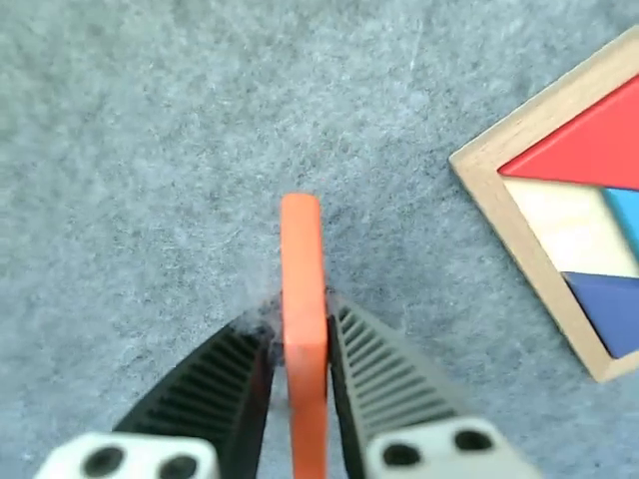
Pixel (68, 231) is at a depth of 15.9 centimeters.
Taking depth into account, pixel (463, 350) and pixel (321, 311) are 10.4 centimeters apart.
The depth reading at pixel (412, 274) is 16.9 centimeters.
